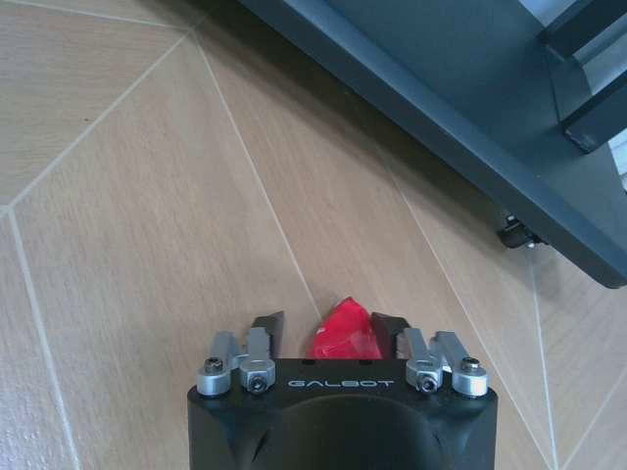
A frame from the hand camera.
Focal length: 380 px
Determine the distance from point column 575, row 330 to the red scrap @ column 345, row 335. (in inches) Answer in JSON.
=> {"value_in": 12.5}
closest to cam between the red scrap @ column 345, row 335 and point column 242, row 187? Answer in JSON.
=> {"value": "red scrap @ column 345, row 335"}
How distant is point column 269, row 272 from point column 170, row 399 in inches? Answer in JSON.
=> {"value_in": 3.6}
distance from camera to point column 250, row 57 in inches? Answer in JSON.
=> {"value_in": 12.6}
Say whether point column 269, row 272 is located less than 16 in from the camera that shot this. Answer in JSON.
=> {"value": true}
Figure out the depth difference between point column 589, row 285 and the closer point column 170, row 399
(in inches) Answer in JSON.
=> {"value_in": 11.0}
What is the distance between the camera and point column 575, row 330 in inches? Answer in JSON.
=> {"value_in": 15.8}
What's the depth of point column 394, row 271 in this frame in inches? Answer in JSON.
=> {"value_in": 11.8}
